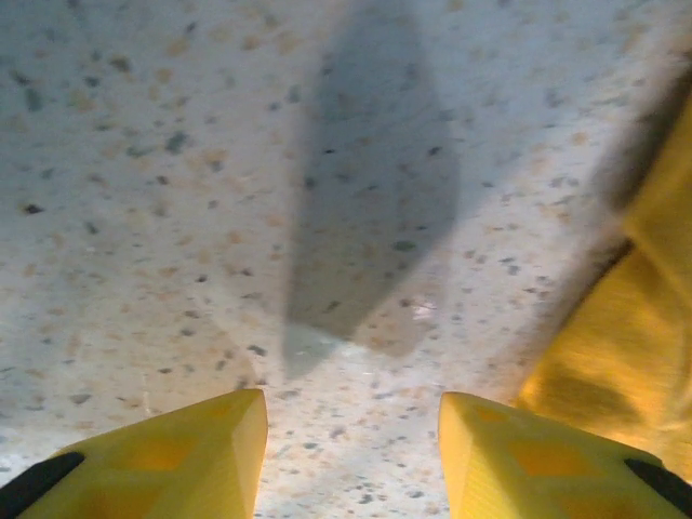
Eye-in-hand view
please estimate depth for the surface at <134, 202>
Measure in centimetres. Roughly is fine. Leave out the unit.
7

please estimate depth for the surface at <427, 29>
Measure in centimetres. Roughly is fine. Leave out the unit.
7

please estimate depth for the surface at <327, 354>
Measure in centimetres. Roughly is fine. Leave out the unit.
10

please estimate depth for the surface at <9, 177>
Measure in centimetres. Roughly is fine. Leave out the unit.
6

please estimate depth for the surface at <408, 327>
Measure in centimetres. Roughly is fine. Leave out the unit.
10

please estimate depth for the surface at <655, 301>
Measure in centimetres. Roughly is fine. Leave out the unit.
9

